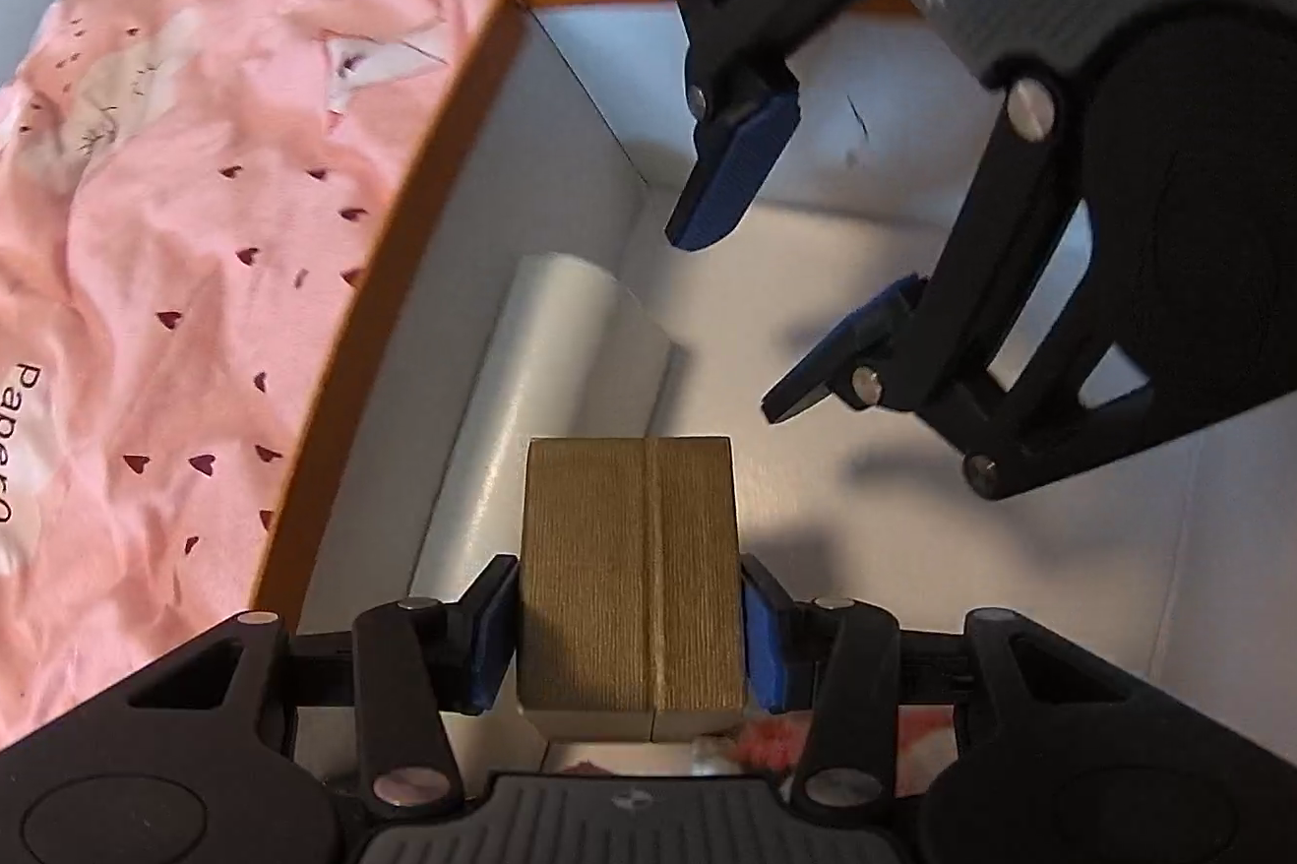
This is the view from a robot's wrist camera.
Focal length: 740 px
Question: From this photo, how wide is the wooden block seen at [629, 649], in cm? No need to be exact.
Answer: 4

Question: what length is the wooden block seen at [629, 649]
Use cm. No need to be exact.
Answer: 6

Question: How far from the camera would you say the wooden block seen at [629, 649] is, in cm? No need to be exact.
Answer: 13

